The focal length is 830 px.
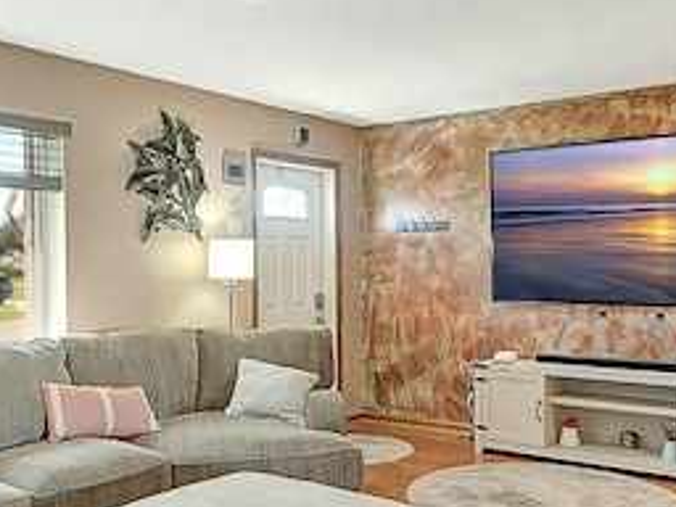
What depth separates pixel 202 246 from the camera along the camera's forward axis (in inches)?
204

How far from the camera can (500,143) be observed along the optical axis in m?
5.91

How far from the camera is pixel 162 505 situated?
2.58 m

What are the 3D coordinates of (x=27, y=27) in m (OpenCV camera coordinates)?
(-1.45, -1.05, 3.80)

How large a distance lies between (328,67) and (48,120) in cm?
153

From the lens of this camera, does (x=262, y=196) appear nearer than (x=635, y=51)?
No

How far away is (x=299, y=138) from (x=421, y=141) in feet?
3.22

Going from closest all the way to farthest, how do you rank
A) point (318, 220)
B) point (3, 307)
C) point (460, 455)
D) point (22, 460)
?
point (22, 460), point (3, 307), point (460, 455), point (318, 220)

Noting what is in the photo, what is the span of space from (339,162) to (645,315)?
2465 millimetres

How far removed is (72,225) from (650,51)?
10.5 ft

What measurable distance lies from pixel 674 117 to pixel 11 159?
3907mm

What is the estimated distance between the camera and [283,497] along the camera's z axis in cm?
266

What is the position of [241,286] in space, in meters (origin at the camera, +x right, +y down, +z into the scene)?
(-0.66, 0.22, 5.52)

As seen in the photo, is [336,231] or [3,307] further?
[336,231]

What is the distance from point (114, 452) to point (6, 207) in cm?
156

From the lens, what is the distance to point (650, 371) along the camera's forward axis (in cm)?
498

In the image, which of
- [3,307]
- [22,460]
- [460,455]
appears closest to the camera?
[22,460]

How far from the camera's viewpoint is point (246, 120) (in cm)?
552

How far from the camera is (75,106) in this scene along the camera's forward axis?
4.42 m

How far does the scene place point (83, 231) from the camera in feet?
14.5

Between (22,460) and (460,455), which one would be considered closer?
(22,460)

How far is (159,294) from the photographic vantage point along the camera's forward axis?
4886mm

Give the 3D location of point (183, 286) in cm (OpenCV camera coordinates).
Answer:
(-96, 20, 505)
